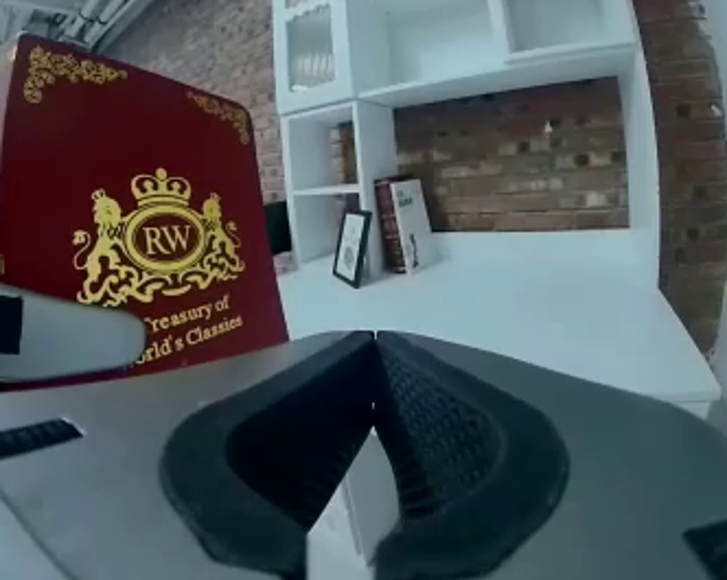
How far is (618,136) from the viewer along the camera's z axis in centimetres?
72.9

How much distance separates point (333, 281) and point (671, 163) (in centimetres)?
103.8

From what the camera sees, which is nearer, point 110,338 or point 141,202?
point 110,338

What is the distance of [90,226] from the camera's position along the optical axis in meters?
0.142

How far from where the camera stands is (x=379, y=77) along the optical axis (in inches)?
33.45

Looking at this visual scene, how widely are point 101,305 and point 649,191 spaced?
86.7cm

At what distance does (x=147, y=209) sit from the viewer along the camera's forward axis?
0.167 m

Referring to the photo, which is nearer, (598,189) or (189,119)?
(189,119)

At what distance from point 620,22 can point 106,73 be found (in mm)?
875

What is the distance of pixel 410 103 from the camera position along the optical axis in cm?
92.7

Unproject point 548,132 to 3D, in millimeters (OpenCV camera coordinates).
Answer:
(560, -436, 824)

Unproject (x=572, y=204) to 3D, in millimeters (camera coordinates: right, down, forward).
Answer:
(629, -220, 873)

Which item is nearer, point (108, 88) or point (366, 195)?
point (108, 88)

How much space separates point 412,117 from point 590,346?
0.891 m

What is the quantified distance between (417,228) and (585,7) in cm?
82.3

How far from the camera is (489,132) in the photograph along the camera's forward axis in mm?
914

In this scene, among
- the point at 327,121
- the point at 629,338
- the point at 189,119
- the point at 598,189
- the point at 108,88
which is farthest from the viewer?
the point at 327,121

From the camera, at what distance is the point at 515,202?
3.144 ft

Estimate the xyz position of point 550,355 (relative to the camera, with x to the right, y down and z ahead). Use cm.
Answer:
(29.1, 11.8, 50.6)

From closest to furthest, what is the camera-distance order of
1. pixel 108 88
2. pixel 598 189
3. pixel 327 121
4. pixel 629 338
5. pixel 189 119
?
pixel 108 88, pixel 189 119, pixel 629 338, pixel 598 189, pixel 327 121

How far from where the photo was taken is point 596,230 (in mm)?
818

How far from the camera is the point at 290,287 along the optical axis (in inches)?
37.55

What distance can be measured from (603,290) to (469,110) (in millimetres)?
667
